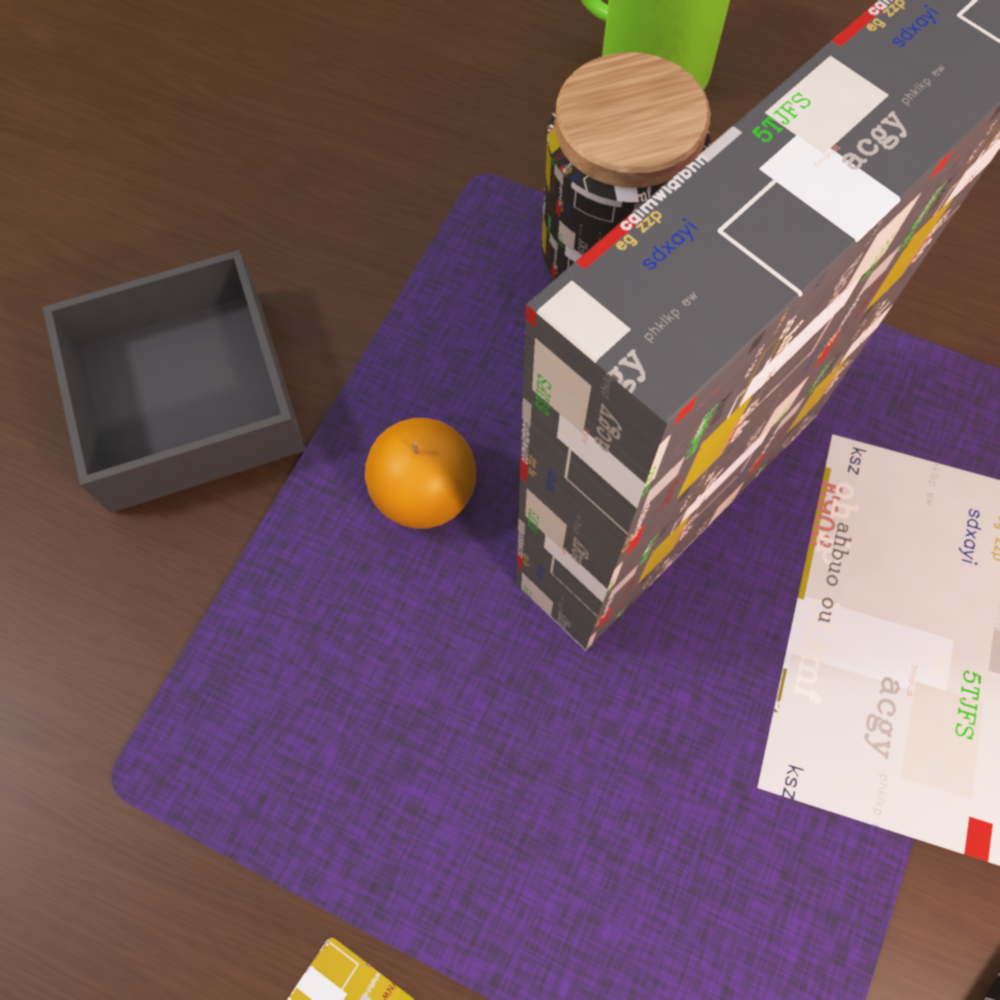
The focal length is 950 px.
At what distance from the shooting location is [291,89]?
0.66 meters

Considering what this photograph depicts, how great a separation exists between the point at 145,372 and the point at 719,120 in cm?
41.4

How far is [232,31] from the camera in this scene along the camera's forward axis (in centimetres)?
68.3

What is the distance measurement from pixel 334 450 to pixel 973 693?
0.38 meters

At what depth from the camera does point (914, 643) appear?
516 millimetres

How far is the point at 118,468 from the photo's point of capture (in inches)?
20.09

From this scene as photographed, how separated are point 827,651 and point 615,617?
0.12 metres

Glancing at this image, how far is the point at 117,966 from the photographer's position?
0.46m

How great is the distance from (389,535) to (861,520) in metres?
0.27

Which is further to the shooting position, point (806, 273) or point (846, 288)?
point (846, 288)

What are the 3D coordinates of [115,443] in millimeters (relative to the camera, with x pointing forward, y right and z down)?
(559, -226, -33)

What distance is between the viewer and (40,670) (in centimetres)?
51.6

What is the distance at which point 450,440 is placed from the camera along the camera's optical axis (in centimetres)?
50.6

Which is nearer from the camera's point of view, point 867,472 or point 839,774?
point 839,774

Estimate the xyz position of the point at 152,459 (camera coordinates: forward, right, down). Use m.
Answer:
(0.512, -0.187, -0.022)

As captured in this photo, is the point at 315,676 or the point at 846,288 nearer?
the point at 846,288

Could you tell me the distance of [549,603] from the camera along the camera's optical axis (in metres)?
0.50

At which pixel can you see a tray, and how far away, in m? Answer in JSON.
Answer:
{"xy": [170, 382], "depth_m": 0.573}
